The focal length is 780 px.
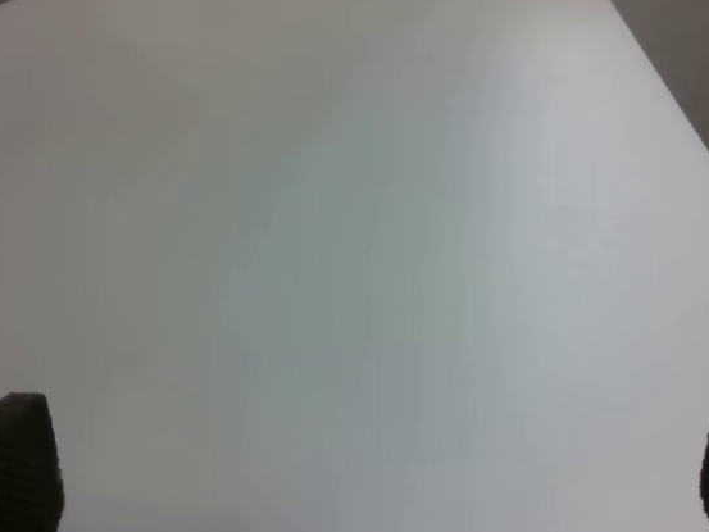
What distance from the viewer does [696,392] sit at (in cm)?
38.9

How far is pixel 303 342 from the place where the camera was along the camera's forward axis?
415 millimetres

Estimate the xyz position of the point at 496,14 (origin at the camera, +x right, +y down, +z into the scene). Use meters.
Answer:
(0.109, -0.192, 0.600)

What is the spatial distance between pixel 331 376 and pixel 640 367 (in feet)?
0.518

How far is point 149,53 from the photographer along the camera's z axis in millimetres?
580

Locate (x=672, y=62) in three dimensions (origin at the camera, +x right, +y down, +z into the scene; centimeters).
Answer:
(37.3, -23.9, 91.8)

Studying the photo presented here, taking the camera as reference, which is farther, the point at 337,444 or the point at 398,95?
the point at 398,95

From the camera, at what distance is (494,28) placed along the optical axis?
0.589 metres

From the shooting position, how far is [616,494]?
1.173 feet

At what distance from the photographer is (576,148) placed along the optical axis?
1.659 feet

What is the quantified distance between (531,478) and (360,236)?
17.2 cm

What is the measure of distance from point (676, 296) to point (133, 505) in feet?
0.980

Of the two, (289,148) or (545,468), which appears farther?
(289,148)

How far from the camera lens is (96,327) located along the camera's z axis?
42.5cm

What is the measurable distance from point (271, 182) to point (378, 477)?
208 millimetres

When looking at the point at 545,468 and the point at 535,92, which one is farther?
the point at 535,92

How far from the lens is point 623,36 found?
0.578m

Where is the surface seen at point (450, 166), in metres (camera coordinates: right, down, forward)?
(0.062, -0.064, 0.499)

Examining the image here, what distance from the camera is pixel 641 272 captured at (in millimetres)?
439

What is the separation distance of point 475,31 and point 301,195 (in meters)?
0.208

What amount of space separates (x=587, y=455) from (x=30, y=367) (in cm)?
28.3
